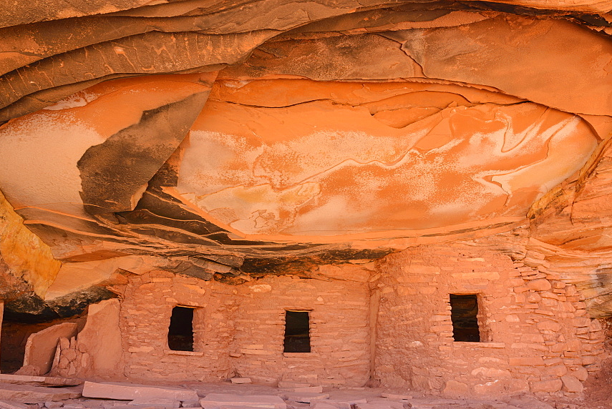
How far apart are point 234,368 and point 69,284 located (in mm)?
2378

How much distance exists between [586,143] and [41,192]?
530cm

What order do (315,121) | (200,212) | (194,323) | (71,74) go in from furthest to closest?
1. (194,323)
2. (200,212)
3. (315,121)
4. (71,74)

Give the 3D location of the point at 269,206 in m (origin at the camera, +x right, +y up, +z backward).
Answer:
(-0.40, -0.02, -5.23)

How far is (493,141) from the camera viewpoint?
4648 millimetres

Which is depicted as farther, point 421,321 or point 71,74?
point 421,321

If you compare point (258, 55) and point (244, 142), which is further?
point (244, 142)

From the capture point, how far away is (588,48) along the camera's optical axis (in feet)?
12.1

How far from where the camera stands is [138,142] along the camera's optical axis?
4000 mm

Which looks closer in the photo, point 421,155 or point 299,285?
point 421,155

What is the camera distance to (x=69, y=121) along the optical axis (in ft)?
12.7

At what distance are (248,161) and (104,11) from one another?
6.93 feet

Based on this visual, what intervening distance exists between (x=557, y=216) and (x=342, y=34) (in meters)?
3.43

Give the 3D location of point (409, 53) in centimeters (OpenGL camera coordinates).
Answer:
(76, 112, -354)

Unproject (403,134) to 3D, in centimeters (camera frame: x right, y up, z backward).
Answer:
(91, 66, -449)

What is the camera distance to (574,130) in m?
4.53

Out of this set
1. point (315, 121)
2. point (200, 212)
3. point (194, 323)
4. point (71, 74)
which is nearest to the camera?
point (71, 74)

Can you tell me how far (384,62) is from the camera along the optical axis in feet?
11.8

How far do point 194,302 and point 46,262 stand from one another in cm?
184

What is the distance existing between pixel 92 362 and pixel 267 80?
12.8ft

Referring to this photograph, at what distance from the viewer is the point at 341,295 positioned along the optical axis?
6603 mm

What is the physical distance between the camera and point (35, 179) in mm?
4426

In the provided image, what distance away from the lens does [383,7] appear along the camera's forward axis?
308cm
